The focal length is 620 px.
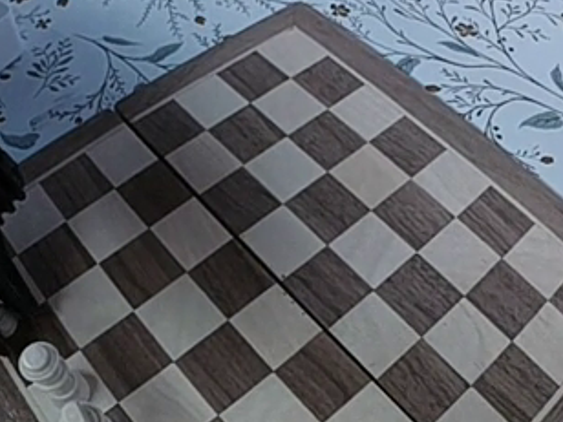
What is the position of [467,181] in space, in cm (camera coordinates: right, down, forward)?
(9.5, -1.5, 31.0)

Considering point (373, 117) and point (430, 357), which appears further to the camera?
point (373, 117)

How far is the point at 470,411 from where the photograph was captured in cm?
24.5

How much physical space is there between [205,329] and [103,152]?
0.374 ft

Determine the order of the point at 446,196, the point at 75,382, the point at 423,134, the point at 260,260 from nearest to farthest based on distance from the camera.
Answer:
the point at 75,382, the point at 260,260, the point at 446,196, the point at 423,134

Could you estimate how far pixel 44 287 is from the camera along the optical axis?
0.27 metres

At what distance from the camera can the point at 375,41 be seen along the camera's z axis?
0.40 m

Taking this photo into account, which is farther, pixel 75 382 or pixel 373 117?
pixel 373 117

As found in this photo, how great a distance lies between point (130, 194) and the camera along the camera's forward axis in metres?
0.30

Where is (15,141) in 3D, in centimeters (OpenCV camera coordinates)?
(-16.1, -4.2, 35.3)

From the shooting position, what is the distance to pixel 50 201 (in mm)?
299

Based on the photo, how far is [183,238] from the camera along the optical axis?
289 mm

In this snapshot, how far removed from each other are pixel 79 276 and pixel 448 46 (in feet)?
0.92

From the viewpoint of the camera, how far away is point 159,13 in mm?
416

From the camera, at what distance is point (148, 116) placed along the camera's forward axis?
1.083 ft

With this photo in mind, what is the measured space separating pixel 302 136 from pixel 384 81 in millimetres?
64

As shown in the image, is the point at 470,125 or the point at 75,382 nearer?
the point at 75,382

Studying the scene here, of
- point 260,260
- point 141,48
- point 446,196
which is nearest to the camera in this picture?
point 260,260

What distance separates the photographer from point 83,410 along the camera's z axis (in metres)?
0.21

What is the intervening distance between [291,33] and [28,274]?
20.8 cm

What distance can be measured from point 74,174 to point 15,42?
0.14 m

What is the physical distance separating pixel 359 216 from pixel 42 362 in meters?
0.16

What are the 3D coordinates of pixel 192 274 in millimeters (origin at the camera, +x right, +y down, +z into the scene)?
(-40, 29, 279)
